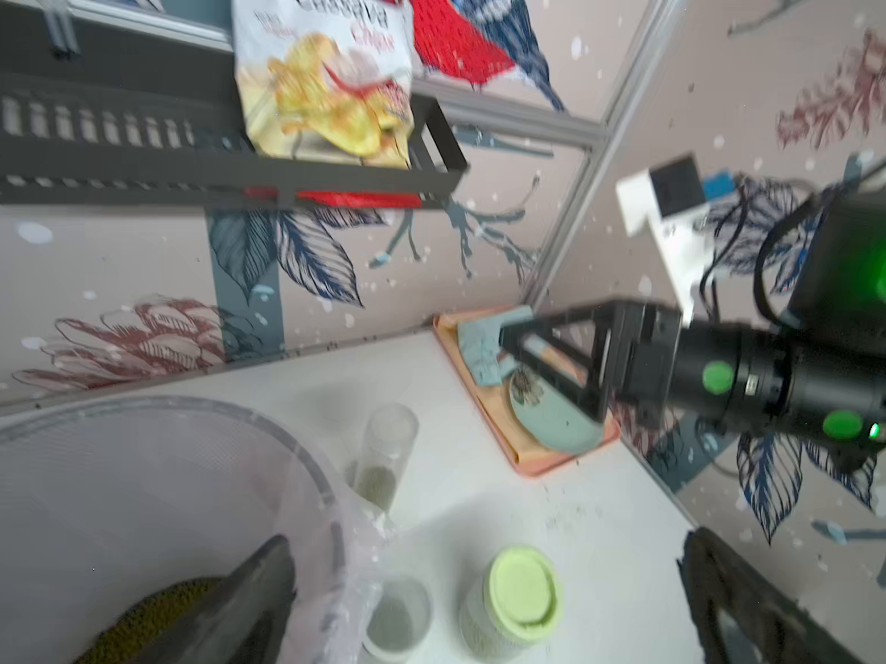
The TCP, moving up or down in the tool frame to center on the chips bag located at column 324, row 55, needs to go 14cm up.
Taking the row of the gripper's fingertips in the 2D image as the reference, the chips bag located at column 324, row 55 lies above it.
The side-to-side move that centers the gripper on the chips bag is 15cm to the left.
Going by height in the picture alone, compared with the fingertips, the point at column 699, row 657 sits lower.
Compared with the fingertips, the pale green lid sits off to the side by 4cm to the right.
